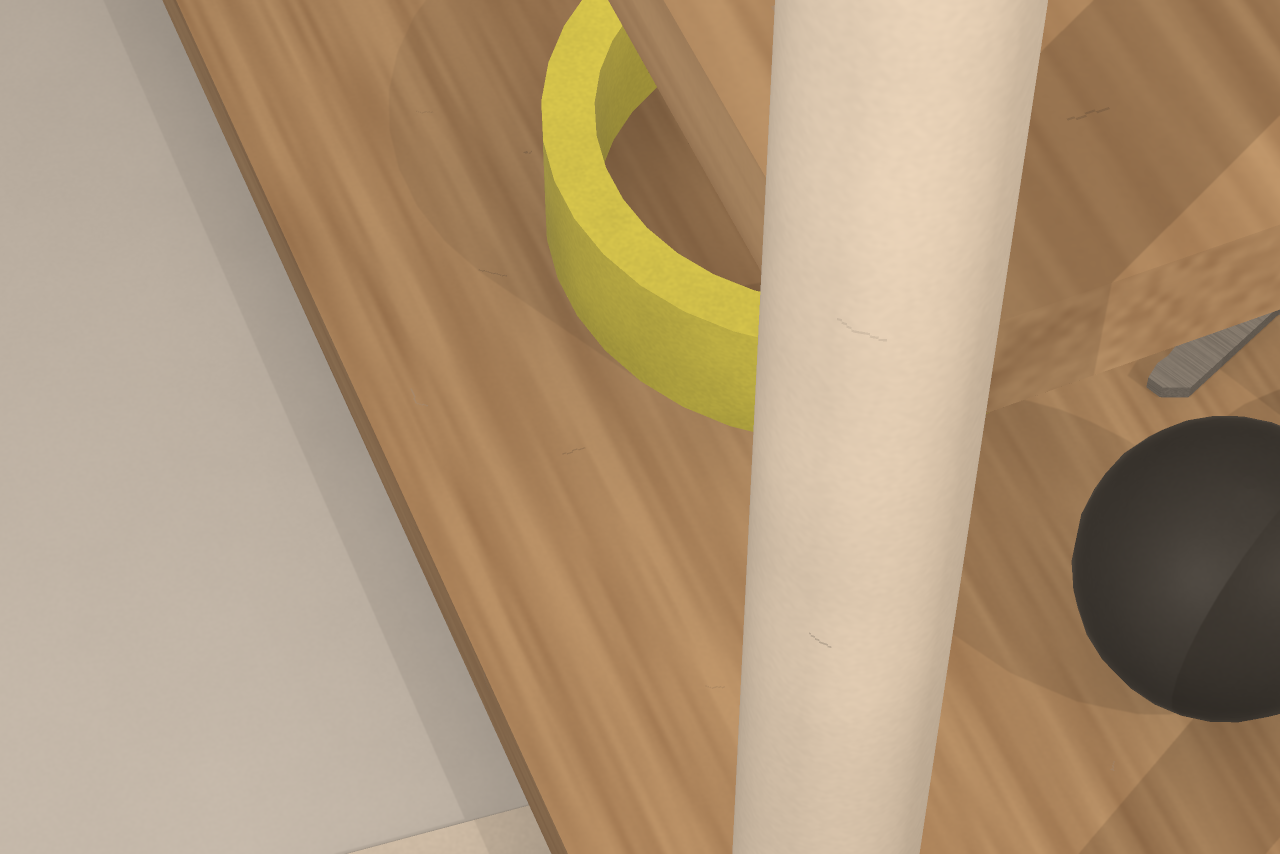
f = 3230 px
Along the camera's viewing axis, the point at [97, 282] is 526 mm out.
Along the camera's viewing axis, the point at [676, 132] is 526 mm out.
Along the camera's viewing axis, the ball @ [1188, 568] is 433 mm out.
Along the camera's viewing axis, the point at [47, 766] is 474 mm out.
